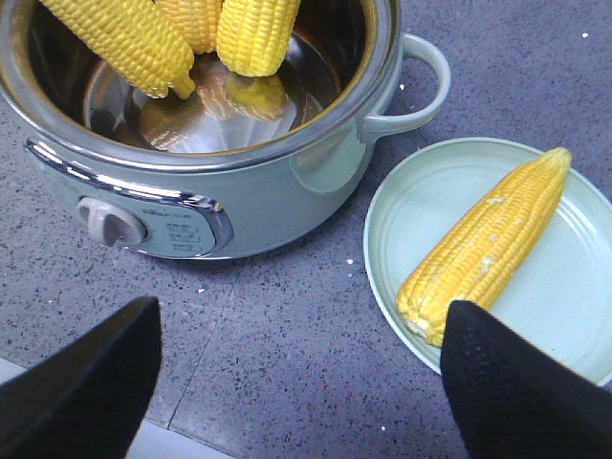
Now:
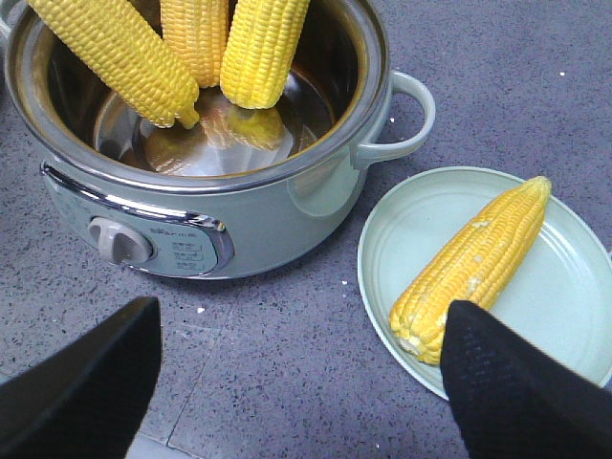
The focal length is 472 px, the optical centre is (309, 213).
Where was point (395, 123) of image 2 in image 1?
[405, 91]
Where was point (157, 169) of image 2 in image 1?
[152, 143]
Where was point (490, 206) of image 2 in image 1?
[505, 180]
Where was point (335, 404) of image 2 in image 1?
[340, 386]
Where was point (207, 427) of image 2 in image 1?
[209, 411]
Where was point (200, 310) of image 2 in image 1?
[200, 290]
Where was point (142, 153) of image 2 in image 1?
[135, 125]
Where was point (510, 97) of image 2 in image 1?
[528, 60]
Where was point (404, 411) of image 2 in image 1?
[411, 394]
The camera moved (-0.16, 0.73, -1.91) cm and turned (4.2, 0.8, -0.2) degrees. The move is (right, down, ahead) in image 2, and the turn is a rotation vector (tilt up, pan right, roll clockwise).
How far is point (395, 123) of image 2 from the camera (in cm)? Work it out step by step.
In image 1: (405, 91)
Lens distortion: small
With the camera's turn undone = (405, 91) rotated by (-4.2, -0.8, 0.2) degrees = (397, 128)
Disparity in y = 128 − 123 = 5 px, too small to triangulate
Estimated depth ≈ 46.6 cm
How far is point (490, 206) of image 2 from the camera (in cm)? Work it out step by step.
In image 1: (505, 180)
Lens distortion: small
With the camera's turn undone = (505, 180) rotated by (-4.2, -0.8, 0.2) degrees = (497, 215)
Disparity in y = 215 − 206 = 9 px, too small to triangulate
Estimated depth ≈ 37.4 cm
